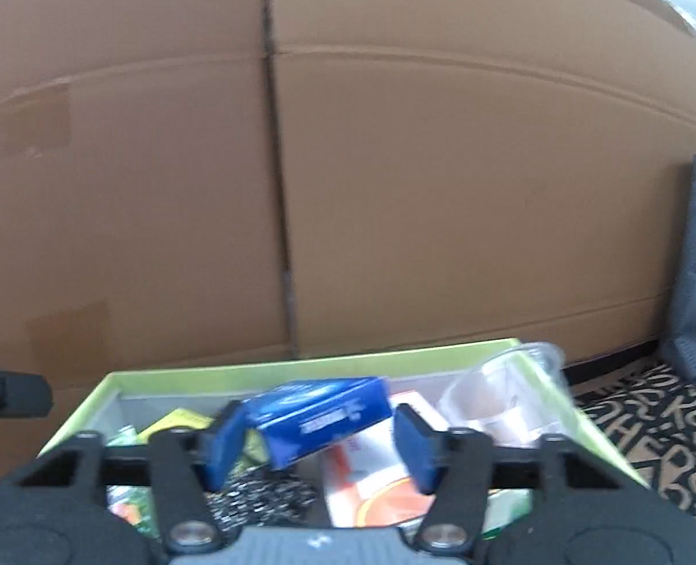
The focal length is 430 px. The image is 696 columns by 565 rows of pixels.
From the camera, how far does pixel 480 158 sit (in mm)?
292

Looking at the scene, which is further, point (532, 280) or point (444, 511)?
point (532, 280)

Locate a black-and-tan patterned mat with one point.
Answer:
[692,480]

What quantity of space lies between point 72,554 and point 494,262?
31.2cm

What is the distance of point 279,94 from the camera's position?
0.25 metres

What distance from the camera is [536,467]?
3.19 inches

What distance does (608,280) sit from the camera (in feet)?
1.16

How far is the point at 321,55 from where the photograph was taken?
24.9 centimetres

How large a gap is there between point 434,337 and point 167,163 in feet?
0.71

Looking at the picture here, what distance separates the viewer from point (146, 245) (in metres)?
0.24

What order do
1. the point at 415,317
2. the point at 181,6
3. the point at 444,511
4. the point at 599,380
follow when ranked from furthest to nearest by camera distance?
1. the point at 599,380
2. the point at 415,317
3. the point at 181,6
4. the point at 444,511

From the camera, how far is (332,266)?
0.28 meters

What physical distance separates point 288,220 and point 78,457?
0.21 meters

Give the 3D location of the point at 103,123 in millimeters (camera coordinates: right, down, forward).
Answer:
(-144, -100, 218)

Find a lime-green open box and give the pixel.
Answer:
(202, 376)

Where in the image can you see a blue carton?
(323,417)

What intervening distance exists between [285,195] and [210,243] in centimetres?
5.5

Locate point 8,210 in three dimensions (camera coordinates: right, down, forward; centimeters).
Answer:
(-20.7, -5.2, 20.4)

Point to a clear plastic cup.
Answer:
(502, 394)

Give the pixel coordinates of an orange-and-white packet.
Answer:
[375,492]

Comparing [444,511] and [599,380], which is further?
[599,380]

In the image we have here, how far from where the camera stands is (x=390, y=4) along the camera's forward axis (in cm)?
25.4
